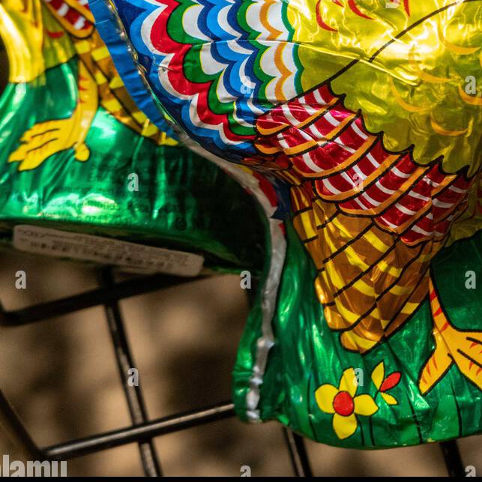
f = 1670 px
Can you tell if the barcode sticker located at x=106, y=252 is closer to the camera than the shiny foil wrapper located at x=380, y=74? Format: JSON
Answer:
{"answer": false}
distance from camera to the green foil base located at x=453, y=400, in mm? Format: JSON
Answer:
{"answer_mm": 241}
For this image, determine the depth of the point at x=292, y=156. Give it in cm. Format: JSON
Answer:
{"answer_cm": 23.3}
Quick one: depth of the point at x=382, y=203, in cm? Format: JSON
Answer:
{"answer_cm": 23.3}
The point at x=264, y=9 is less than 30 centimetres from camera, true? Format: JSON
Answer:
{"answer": true}
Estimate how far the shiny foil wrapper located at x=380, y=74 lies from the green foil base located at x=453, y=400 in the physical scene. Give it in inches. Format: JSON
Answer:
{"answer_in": 2.0}
